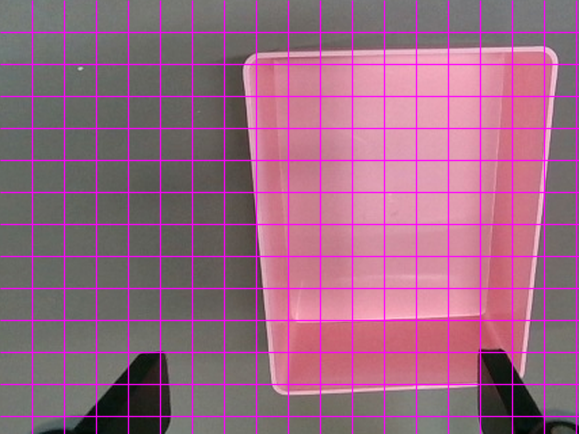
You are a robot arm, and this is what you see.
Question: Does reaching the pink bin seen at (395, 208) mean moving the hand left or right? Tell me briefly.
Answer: The answer is right.

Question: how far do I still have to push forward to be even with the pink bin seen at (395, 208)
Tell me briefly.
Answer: Around 0.379 metres to go.

